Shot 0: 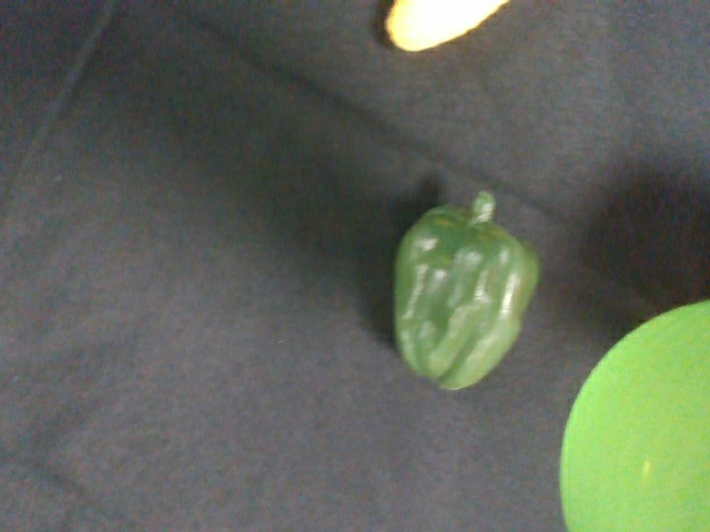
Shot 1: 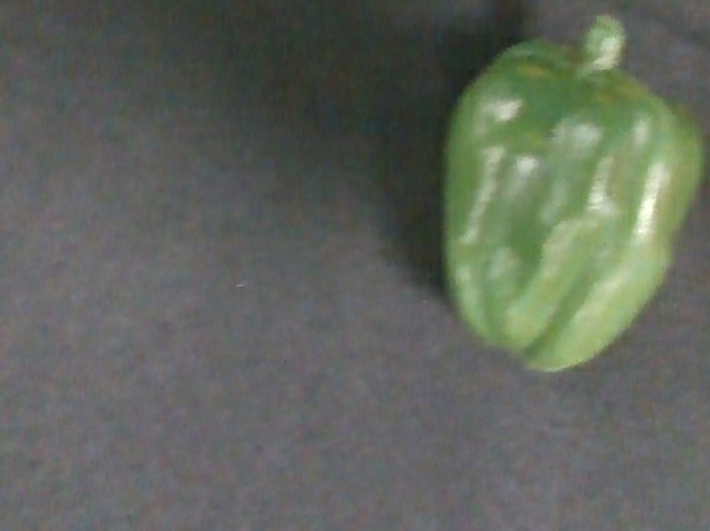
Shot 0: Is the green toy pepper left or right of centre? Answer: right
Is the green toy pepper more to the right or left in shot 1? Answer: right
